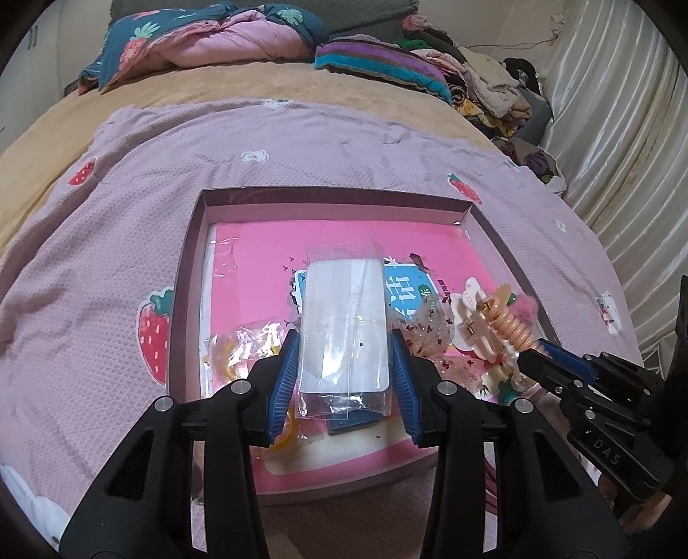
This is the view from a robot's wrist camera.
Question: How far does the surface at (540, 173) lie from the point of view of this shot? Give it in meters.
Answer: 1.143

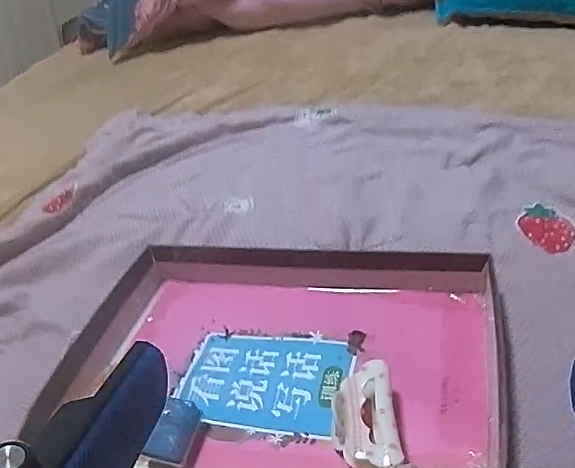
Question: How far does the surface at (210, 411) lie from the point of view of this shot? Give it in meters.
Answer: 0.346

